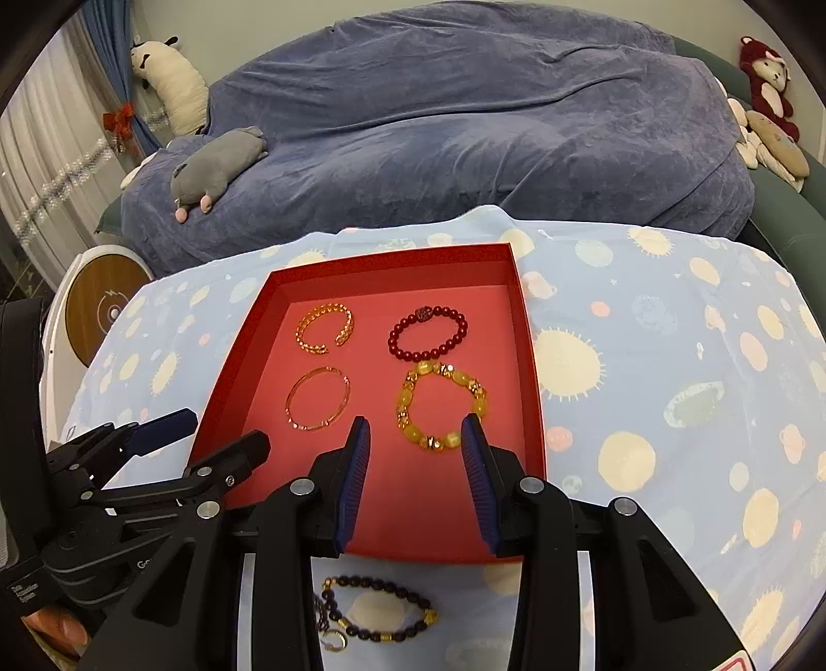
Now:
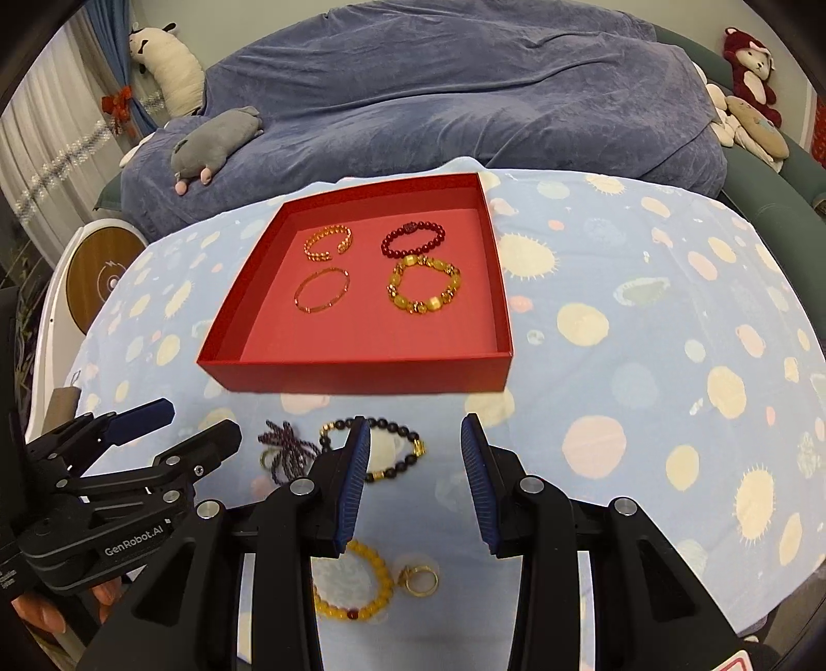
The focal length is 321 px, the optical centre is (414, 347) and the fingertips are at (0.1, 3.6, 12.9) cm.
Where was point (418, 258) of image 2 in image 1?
[435, 365]
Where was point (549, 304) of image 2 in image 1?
[591, 436]
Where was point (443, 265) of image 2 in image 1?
[465, 380]
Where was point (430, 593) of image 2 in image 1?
out of view
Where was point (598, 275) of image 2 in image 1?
[648, 386]
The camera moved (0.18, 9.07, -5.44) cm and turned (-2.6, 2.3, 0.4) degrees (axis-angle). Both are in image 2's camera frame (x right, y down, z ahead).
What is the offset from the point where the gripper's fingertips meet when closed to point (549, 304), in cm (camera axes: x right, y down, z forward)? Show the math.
Same point in image 1: (591, 436)
Lens distortion: too large to triangulate
Depth: about 25.8 cm
Right of the camera: about 11.6 cm
Down from the camera: about -3.7 cm
From the fingertips = (right, down, depth) - fingertips = (11.6, -3.7, 25.8) - (0.1, 3.6, 12.9) = (11.5, -7.3, 12.9) cm
Between the fingers? no
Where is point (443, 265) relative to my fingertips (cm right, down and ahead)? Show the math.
Same point in image 1: (465, 380)
Lens distortion: small
Without the rotation = (465, 380) rotated by (2.6, -2.3, -0.4) degrees = (452, 365)
Disparity in y = 365 - 265 = 100 px
Pixels from centre = 365 - 347 = 18 px
Depth = (focal length * move down - pixels from centre * move ahead) / disparity = (321 * 9.07 - 18 * (-5.44)) / 100 = (2911.47 - (-97.92)) / 100 = 3009.39 / 100 = 30.1 cm
Right of the camera: about 2.7 cm
Down from the camera: about -7.9 cm
From the fingertips = (right, down, depth) - fingertips = (2.7, -7.9, 30.1) - (0.1, 3.6, 12.9) = (2.6, -11.5, 17.2) cm
Between the fingers? no
